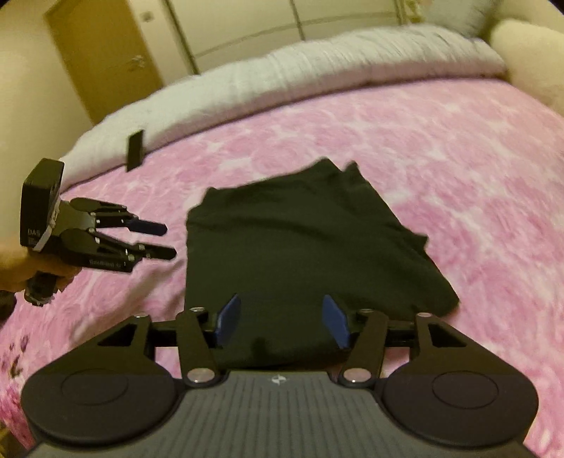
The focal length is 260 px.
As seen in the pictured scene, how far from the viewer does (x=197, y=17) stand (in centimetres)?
137.4

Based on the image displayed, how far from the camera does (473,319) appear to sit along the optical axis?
18.4cm

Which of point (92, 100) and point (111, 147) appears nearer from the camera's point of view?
point (111, 147)

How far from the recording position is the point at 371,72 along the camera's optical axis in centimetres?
64.1

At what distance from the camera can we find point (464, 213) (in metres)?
0.274

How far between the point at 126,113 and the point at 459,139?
45.42 inches

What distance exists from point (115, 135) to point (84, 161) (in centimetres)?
17.2

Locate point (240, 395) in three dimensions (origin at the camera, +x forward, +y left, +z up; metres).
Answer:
(0.050, 0.008, -0.034)

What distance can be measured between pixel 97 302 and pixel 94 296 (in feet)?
0.068

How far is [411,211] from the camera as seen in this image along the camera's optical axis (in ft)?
1.000

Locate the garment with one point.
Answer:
(300,254)

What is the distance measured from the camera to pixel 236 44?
1554 millimetres

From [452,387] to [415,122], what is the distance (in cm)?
57.4

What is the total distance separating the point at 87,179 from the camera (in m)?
0.850

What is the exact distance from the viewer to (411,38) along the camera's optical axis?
0.617m

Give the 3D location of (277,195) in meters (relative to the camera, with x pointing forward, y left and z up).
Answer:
(0.355, 0.000, 0.056)

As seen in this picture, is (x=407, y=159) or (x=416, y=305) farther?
(x=407, y=159)

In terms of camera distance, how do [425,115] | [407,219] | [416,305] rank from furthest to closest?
[425,115], [407,219], [416,305]
